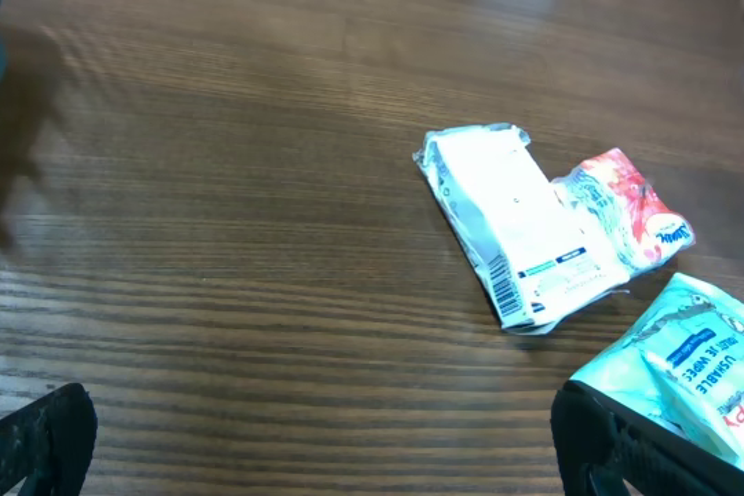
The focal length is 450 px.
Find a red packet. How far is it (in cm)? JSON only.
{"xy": [623, 207], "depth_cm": 25.6}
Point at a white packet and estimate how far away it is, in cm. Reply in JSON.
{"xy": [518, 226], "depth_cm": 23.5}
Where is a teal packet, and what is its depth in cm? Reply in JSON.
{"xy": [697, 360], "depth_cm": 19.1}
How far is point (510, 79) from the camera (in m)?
0.34
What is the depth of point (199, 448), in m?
0.17
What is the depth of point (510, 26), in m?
0.38
